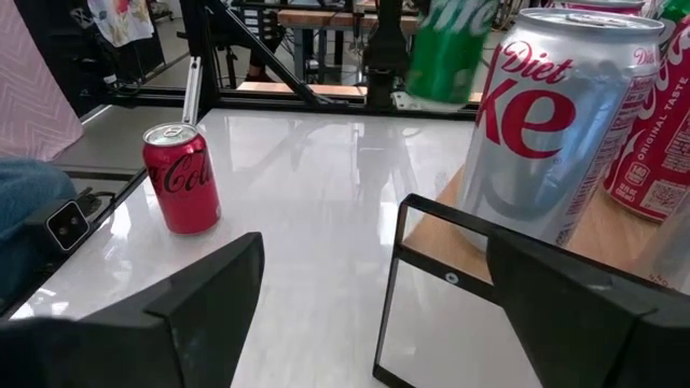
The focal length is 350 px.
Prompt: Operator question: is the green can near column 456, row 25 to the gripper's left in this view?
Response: No.

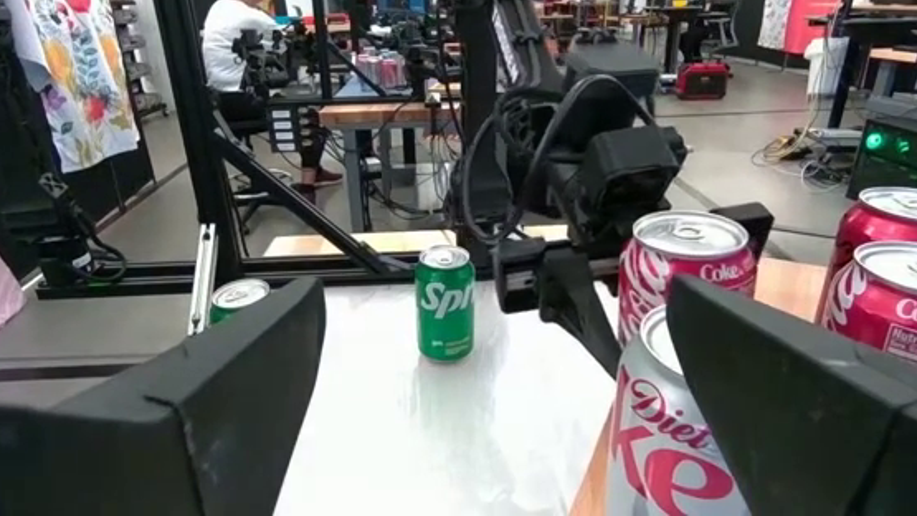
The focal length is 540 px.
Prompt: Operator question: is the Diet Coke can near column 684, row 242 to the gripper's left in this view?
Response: No.

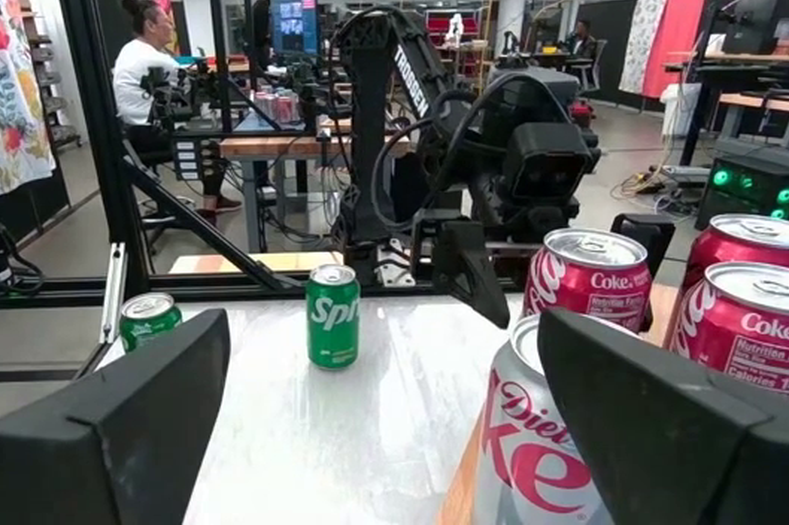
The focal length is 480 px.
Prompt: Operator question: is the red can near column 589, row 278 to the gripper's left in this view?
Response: No.

